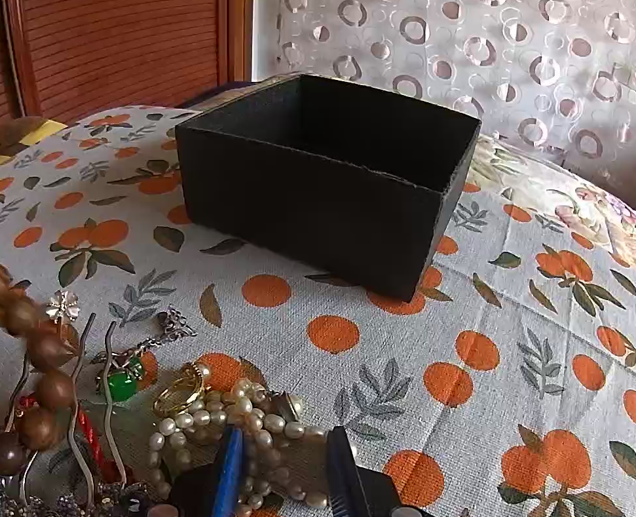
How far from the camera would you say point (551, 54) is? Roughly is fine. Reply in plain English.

Measured from the camera, point (551, 54) is 1.5 meters away.

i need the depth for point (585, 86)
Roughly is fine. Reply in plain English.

The z-distance from the camera to point (585, 86) is 1.5 meters.

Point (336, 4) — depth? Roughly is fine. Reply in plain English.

The distance from the camera to point (336, 4) is 1.8 meters.

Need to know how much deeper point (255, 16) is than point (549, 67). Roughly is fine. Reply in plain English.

The extra depth of point (255, 16) over point (549, 67) is 0.5 meters.

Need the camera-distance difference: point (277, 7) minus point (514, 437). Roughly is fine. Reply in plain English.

Relative to point (514, 437), point (277, 7) is further back by 1.8 meters.

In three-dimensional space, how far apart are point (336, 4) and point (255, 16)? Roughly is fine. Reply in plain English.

The straight-line distance between point (336, 4) and point (255, 16) is 0.5 meters.

